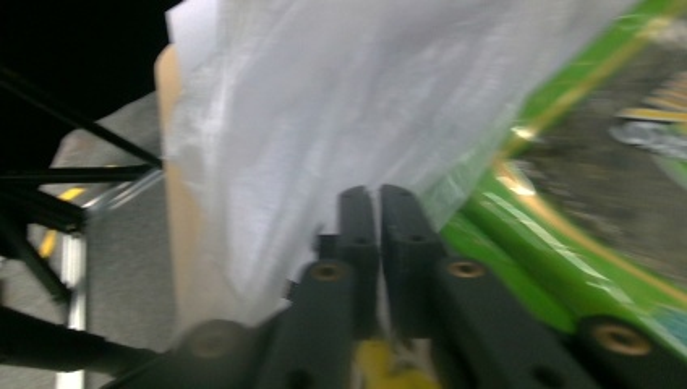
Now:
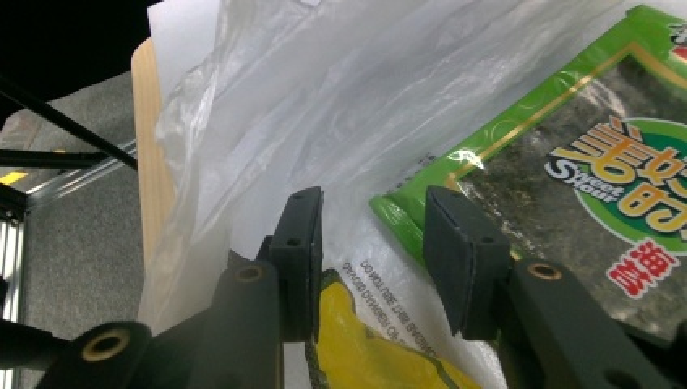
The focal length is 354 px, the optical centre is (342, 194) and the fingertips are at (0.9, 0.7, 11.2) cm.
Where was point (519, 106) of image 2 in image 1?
[576, 63]
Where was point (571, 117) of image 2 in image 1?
[641, 69]
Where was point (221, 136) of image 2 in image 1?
[245, 140]
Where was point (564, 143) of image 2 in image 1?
[633, 101]
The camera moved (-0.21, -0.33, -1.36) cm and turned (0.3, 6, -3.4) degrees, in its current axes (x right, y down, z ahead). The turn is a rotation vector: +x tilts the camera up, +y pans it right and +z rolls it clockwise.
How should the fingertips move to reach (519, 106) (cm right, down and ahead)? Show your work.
In image 1: (576, 63)
Lens distortion: small
Corrected for the turn = (576, 63) rotated by (-0.3, -6, 3.4) degrees = (532, 85)
Disparity in y = 85 - 106 = -21 px
Pixels from centre = 85 - 194 = -109 px
Depth = (focal length · move down - pixels from centre · move ahead) / disparity = (354 · (-0.33) - (-109) · (-1.36)) / (-21) = (-116.82 - 148.24) / (-21) = -265.06 / (-21) = 12.6 cm
Right of the camera = (x - centre x) · depth / focal length = (519 - 342) · 12.6 / 354 = 6.3 cm
Down from the camera = (y - centre y) · depth / focal length = (106 - 194) · 12.6 / 354 = -3.1 cm
From the fingertips = (right, down, depth) - fingertips = (6.3, -3.1, 12.6) - (0.9, 0.7, 11.2) = (5.4, -3.8, 1.4) cm
Would the fingertips close on that exact spot? no
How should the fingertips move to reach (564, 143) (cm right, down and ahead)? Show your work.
In image 1: (633, 101)
Lens distortion: small
Corrected for the turn = (633, 101) rotated by (-0.3, -6, 3.4) degrees = (580, 125)
Disparity in y = 125 - 143 = -18 px
Pixels from centre = 125 - 194 = -69 px
Depth = (focal length · move down - pixels from centre · move ahead) / disparity = (354 · (-0.33) - (-69) · (-1.36)) / (-18) = (-116.82 - 93.84) / (-18) = -210.66 / (-18) = 11.7 cm
Right of the camera = (x - centre x) · depth / focal length = (564 - 342) · 11.7 / 354 = 7.3 cm
Down from the camera = (y - centre y) · depth / focal length = (143 - 194) · 11.7 / 354 = -1.7 cm
From the fingertips = (right, down, depth) - fingertips = (7.3, -1.7, 11.7) - (0.9, 0.7, 11.2) = (6.4, -2.4, 0.5) cm
Would the fingertips close on that exact spot? no
